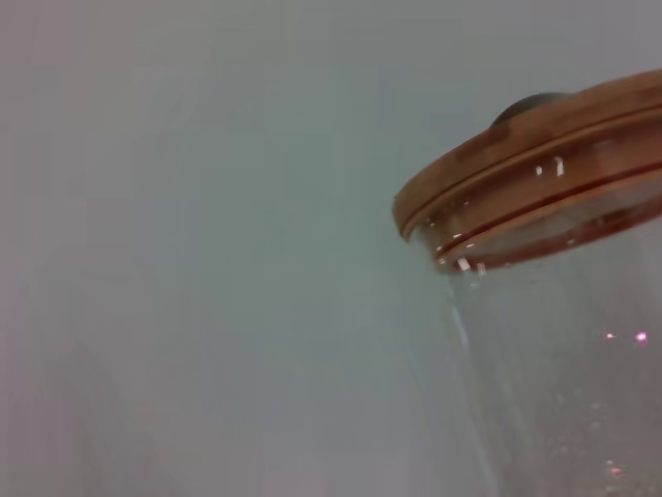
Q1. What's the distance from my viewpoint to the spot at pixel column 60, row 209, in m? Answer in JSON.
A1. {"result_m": 0.881}

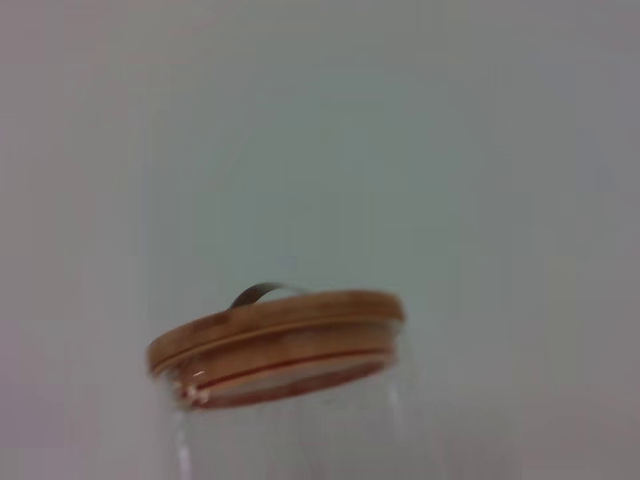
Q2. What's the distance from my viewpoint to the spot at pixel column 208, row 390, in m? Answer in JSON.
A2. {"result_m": 0.306}

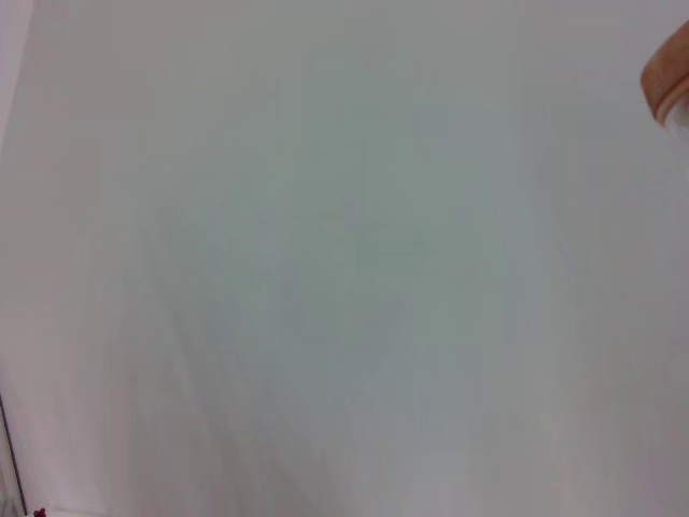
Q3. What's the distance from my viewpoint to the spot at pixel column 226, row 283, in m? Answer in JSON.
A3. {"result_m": 0.830}

